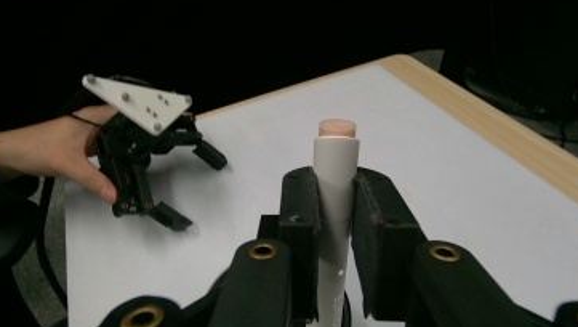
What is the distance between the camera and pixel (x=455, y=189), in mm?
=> I'd estimate 382 millimetres.
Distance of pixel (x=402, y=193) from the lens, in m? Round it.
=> About 0.38 metres from the camera.
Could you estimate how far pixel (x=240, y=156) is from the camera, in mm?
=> 448 millimetres.
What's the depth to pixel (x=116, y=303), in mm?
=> 319 millimetres, roughly.
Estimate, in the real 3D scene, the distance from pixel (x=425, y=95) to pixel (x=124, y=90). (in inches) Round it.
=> About 16 inches.
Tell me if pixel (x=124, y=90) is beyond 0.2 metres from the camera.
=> yes
